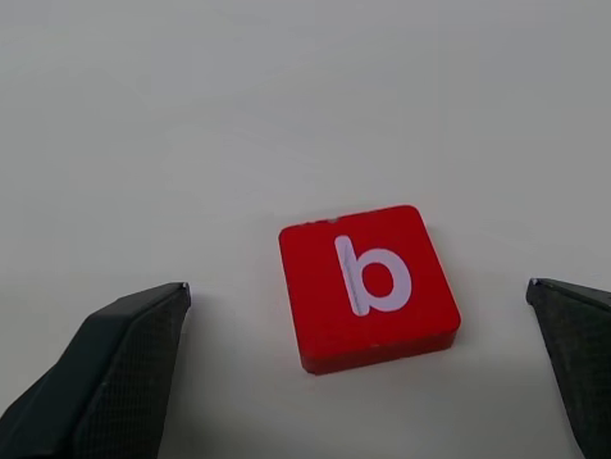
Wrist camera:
**what is distance of pixel (205, 333) to the camera
No need to be exact. Tell me briefly.**
I'd estimate 0.11 m.

**Let me know the depth of pixel (472, 407). No need to be exact. Tell me briefly.**
It's 0.10 m away.

**Not the pixel distance, the real one: how far is pixel (205, 333) from pixel (602, 336)? No need to be exact. Tell me briefly.**
That's roughly 0.08 m.

**What's the camera-distance offset of pixel (254, 326) beyond pixel (82, 366)? No need to be exact. Tell me briefly.**
Roughly 0.05 m.

**What's the z-distance of pixel (288, 272) from the camera? No need to be exact. Tell me briefly.**
0.10 m, roughly.

**Please estimate how far pixel (288, 272) lies from pixel (82, 366). No need to be exact. Tell me briefly.**
Roughly 0.05 m.

**Please compute the straight-line distance between pixel (254, 326) and pixel (472, 407). No need to be exact. Tell me briefly.**
~0.05 m

